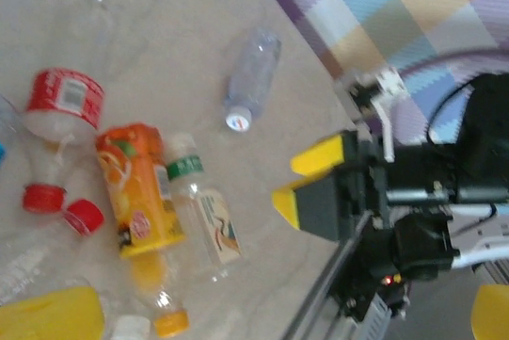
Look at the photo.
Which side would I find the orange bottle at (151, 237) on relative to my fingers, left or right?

left

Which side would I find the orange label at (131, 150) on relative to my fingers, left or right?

left

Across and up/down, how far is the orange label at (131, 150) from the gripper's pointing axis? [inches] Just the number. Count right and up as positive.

[-5.7, -2.7]

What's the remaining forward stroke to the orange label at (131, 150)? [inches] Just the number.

10.0

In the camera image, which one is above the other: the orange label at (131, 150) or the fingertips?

the orange label at (131, 150)

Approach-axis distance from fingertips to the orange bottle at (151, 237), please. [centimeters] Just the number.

20.3

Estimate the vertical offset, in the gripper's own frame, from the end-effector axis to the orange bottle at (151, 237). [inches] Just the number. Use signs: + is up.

-5.2

